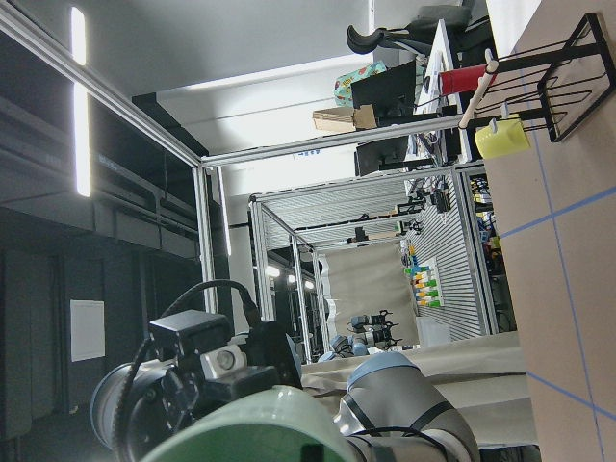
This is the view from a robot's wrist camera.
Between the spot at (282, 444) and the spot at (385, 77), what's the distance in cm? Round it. About 209 cm, straight-line.
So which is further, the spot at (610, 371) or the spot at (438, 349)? Farther: the spot at (438, 349)
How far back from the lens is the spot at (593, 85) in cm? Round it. About 72 cm from the camera.
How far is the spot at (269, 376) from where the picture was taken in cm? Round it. 22 cm or so.
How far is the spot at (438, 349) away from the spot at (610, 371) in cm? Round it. About 113 cm.
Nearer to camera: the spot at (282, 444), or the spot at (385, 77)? The spot at (282, 444) sits closer.
